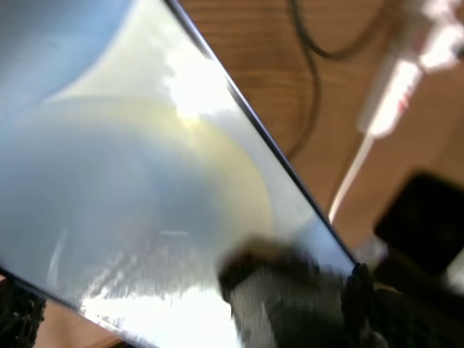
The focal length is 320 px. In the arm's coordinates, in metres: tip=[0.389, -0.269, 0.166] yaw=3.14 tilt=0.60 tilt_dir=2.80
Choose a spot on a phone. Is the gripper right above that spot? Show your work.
Phone: pixel (90, 168)
Spot straight below the gripper: (194, 281)
Error right in the picture ~ -0.019 m
Error up in the picture ~ 0.041 m
Picture right, in the arm's axes = (cos(yaw), sin(yaw)) = (cos(3.14), sin(3.14)) = (-1.000, 0.002)
Picture up, in the arm's axes = (-sin(yaw), cos(yaw)) = (-0.002, -1.000)
Move = error right * picture right + error up * picture up = -0.019 * (-1.000, 0.002) + 0.041 * (-0.002, -1.000) = (0.019, -0.041) m
Goal = tip + move = (0.389, -0.269) + (0.019, -0.041) = (0.408, -0.310) m
Distance to move = sqrt(0.019**2 + (-0.041)**2) = 0.045 m
Lined up (within 0.02 m)? 0.045 >= 0.02, so no
